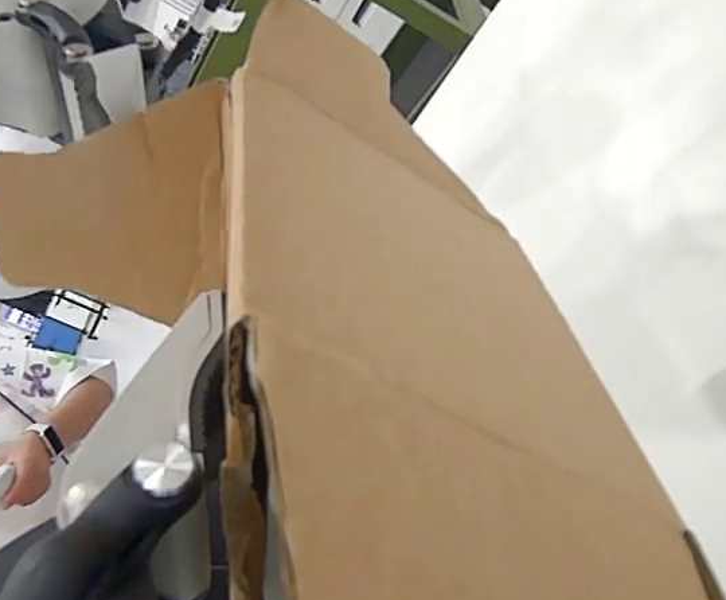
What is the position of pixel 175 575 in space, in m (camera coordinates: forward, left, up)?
(0.078, 0.023, -0.034)

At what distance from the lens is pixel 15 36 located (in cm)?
17.0

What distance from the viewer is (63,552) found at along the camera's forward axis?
0.069 metres

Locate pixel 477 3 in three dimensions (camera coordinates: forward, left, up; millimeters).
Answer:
(891, -158, 416)

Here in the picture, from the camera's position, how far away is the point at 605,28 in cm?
37.9

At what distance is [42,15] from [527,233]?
0.288 metres

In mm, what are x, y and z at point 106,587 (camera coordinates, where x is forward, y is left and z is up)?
(70, 29, -32)

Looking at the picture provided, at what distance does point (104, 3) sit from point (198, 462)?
0.170m

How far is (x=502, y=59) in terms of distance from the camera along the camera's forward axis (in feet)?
1.563

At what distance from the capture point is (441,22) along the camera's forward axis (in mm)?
777

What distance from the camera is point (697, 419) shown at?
0.257 m

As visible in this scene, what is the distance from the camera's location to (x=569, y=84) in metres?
0.395

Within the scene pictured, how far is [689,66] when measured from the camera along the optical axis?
1.032ft

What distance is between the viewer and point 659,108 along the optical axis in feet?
1.061
